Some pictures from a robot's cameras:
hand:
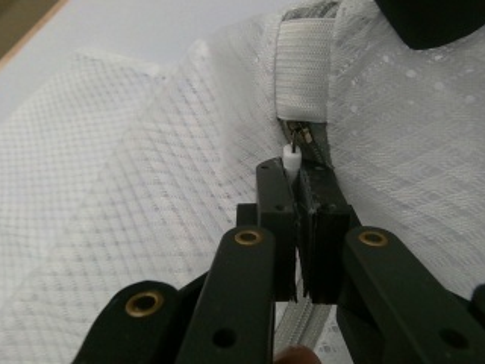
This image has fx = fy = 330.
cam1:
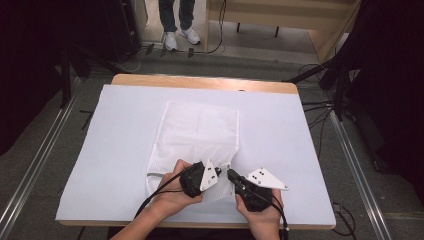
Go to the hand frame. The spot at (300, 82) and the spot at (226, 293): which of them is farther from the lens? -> That would be the spot at (300, 82).
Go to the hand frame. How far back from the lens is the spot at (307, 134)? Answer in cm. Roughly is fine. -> It's about 13 cm away.
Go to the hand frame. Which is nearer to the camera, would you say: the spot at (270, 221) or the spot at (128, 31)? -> I'd say the spot at (270, 221).
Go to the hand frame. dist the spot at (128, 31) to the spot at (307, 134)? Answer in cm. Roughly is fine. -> About 24 cm.
